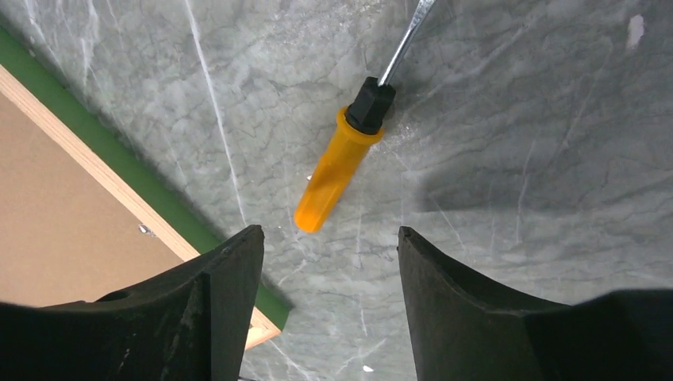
Estimate the camera's range to the spot at pixel (190, 237).
22.1 cm.
Which is farther from the spot the photo was taken from, the spot at pixel (142, 358) or the spot at pixel (254, 271)?
The spot at pixel (254, 271).
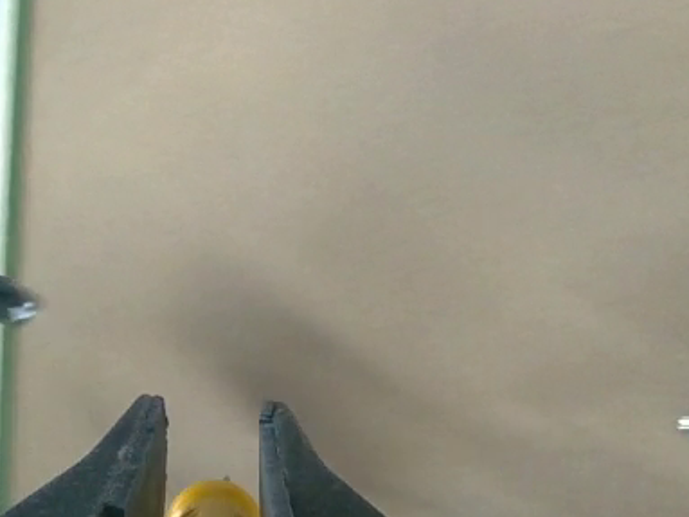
Estimate the camera's range to the spot at pixel (209, 188).
29.6 cm.
Which is farther from the spot the photo was taken from, the spot at pixel (105, 215) or the spot at pixel (533, 90)?
The spot at pixel (105, 215).
